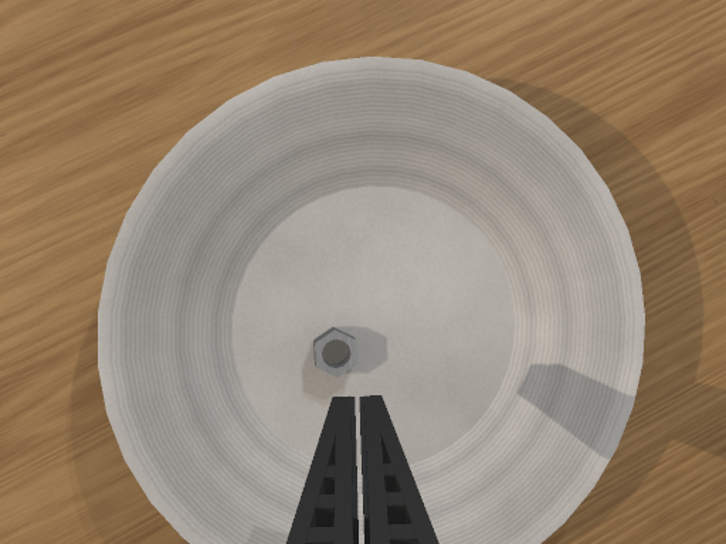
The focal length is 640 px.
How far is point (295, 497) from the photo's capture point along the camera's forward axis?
198mm

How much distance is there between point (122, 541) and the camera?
7.92 inches

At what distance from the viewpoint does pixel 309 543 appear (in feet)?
0.384

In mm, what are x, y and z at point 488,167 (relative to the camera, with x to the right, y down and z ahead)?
(39, -32, 199)

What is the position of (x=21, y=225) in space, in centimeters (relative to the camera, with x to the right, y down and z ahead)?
(-10.1, -1.4, 19.1)

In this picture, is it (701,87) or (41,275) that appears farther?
(701,87)

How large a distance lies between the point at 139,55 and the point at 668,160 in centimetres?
17.6

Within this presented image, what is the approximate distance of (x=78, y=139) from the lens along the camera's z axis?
0.630 ft

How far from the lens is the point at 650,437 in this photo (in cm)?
22.5

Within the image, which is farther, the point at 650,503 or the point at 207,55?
the point at 650,503

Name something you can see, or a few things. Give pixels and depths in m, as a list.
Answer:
- plate [387, 257]: 0.204 m
- nut [339, 366]: 0.198 m

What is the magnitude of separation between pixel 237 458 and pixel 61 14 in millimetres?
142

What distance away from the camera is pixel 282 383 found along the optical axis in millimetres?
201

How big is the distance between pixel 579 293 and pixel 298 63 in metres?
0.114

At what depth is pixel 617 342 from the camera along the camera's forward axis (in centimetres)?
20.1

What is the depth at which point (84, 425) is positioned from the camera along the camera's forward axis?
19.7 centimetres

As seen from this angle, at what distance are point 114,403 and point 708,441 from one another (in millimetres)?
200
